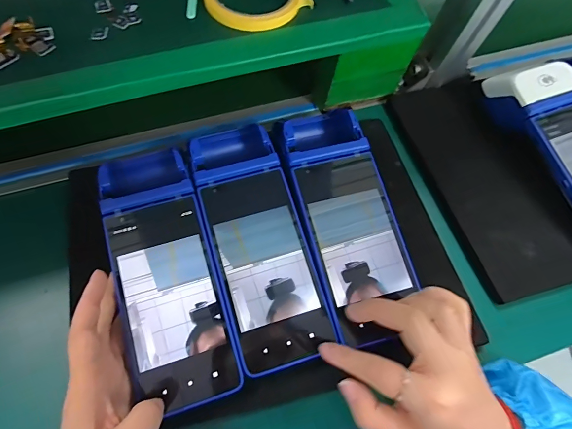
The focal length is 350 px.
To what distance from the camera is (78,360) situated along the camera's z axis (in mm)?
219

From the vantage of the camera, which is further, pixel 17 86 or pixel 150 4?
pixel 150 4

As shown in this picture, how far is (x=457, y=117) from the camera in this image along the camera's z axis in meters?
0.410

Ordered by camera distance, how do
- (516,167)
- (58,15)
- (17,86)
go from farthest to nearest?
1. (516,167)
2. (58,15)
3. (17,86)

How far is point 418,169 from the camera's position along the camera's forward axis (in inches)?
15.70

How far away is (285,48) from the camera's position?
33.7 centimetres

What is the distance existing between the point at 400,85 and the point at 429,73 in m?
0.035

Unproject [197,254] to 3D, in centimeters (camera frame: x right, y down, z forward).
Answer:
(-7.4, 3.4, 29.0)

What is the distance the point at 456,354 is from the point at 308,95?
1.022 feet

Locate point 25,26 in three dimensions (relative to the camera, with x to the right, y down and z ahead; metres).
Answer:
(-0.226, -0.163, 0.279)

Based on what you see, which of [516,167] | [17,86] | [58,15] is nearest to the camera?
[17,86]

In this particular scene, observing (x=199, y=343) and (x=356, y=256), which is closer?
(x=199, y=343)

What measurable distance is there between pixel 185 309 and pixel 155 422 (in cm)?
7.8

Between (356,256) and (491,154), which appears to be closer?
(356,256)

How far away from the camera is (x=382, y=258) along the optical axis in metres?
0.315

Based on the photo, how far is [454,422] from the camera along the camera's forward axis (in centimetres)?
22.3

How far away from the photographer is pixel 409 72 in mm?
436

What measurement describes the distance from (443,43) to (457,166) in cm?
13.6

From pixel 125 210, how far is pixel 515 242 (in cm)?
37.2

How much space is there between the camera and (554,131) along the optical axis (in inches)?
14.73

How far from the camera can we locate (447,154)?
395 mm

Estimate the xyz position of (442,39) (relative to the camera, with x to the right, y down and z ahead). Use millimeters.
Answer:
(169, -192, 391)

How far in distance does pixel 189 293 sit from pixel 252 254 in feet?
0.197
